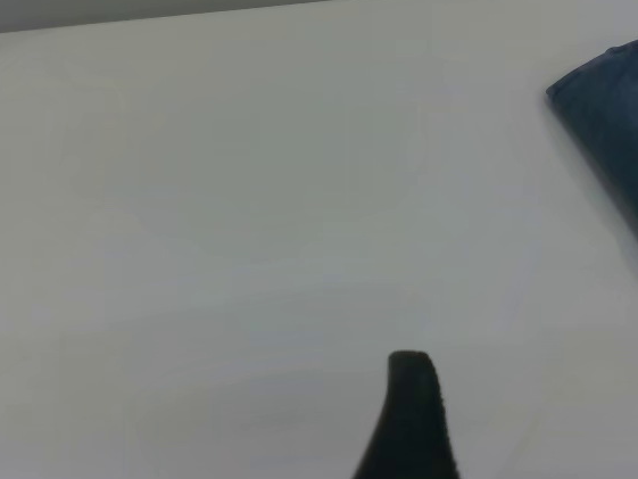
The camera is separated from the point at column 147, row 373 by 47 centimetres.
Of the point at column 497, row 85 and the point at column 124, row 203, the camera is farther from the point at column 497, row 85.
From the lens, the point at column 96, row 164 is about 58 centimetres away.
The point at column 80, row 247 appears at a camera distance of 53 centimetres.
